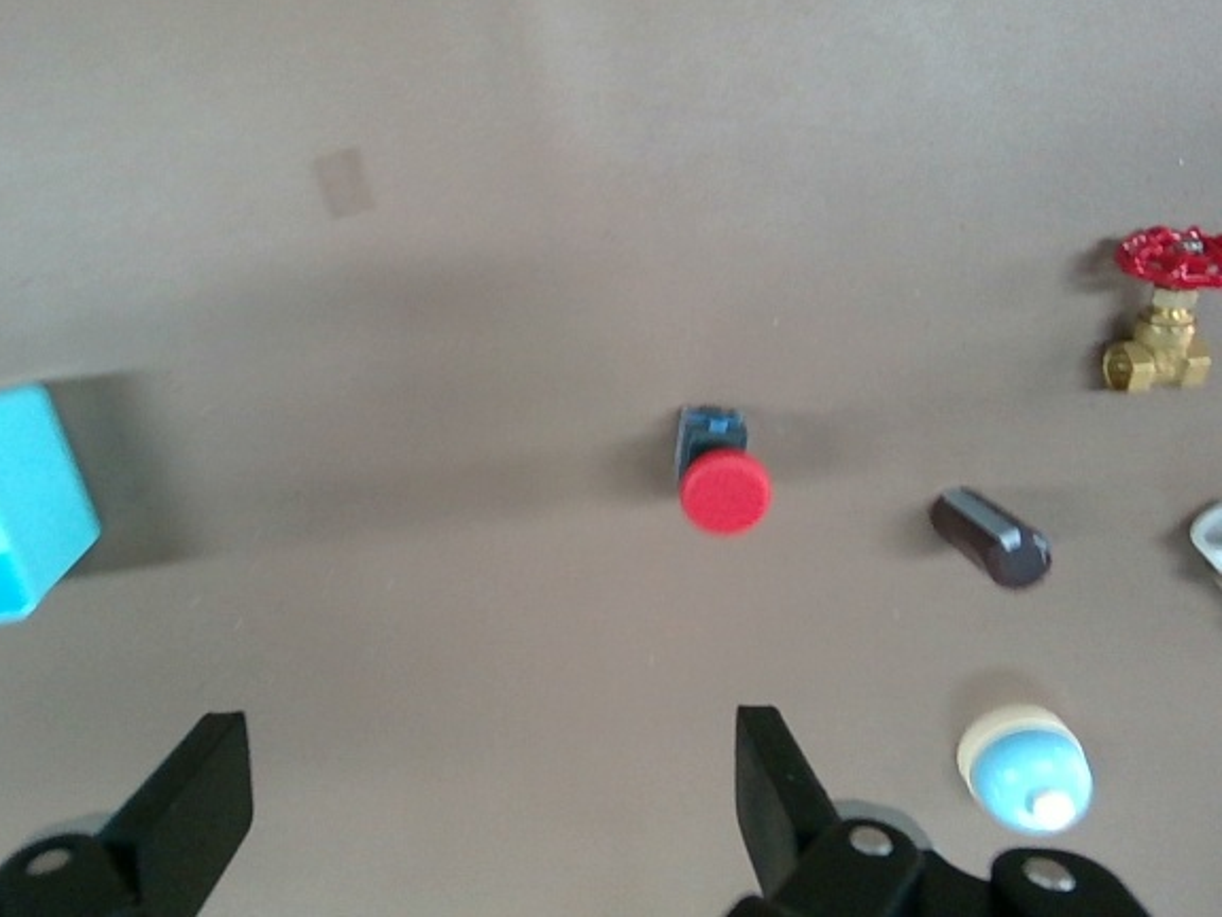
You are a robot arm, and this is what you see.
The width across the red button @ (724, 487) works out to 1.5 in.
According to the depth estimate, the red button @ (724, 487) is 13.7 in from the camera.
